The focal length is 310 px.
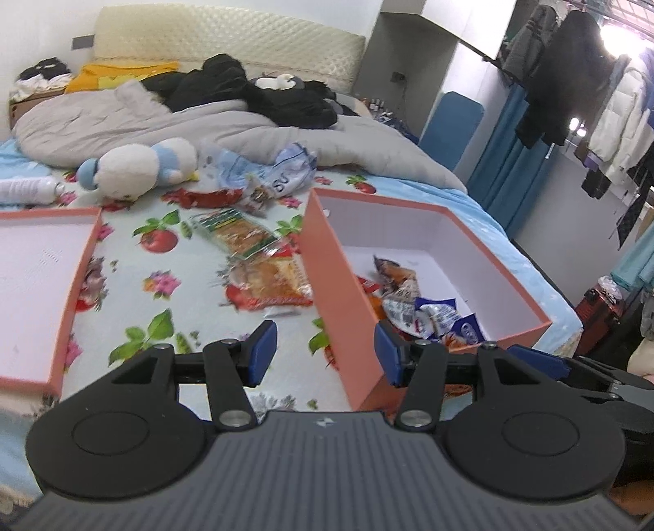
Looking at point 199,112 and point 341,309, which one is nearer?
point 341,309

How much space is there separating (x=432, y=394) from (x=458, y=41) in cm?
220.2

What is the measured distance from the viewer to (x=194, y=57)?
1463mm

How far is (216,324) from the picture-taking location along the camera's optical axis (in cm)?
37.7

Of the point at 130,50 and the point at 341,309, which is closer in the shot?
the point at 341,309

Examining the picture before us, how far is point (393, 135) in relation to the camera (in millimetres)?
1194

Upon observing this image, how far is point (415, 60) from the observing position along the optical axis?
6.135 ft

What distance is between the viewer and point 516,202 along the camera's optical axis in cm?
206.1

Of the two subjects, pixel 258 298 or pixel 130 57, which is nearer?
pixel 258 298

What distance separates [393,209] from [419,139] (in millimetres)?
1658

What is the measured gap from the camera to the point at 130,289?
371 mm

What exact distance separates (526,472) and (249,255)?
48.6cm

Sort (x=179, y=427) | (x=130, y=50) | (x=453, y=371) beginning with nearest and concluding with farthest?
1. (x=179, y=427)
2. (x=453, y=371)
3. (x=130, y=50)

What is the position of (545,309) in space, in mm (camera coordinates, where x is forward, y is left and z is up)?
(624, -554, -134)

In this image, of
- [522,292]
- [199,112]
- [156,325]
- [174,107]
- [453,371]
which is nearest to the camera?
[453,371]

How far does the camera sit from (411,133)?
202.9 cm

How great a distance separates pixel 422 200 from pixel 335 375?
686 mm

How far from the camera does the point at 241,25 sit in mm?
1446

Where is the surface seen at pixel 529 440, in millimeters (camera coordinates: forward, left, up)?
(45, -43, -39)

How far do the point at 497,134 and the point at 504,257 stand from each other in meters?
1.890

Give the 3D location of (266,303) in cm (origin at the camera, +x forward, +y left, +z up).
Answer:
(42.4, 8.5, -6.6)

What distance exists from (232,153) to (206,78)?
532 millimetres

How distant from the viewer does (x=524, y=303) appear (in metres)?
0.416
